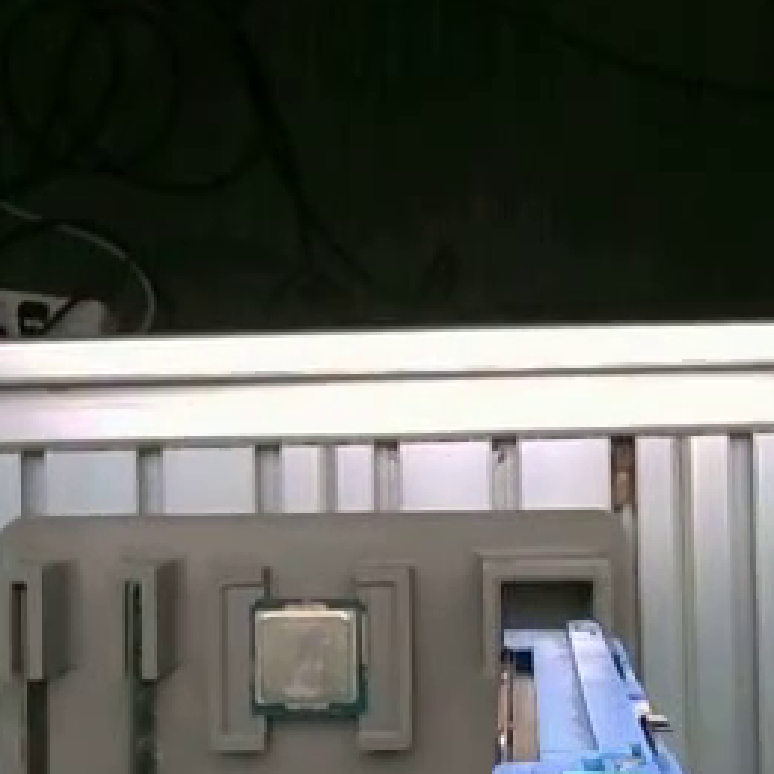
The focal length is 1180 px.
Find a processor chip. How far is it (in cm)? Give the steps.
Pixel: (309, 645)
Edges: (308, 603), (308, 713)
Size in pixels = 713 − 603 = 110 px
True size ≈ 3.5 cm
Depth = focal length × true size ÷ size in pixels = 1180 × 3.5 ÷ 110 = 37.5 cm
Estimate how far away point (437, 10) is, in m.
1.235
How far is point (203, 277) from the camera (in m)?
1.230
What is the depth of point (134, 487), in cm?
39.6
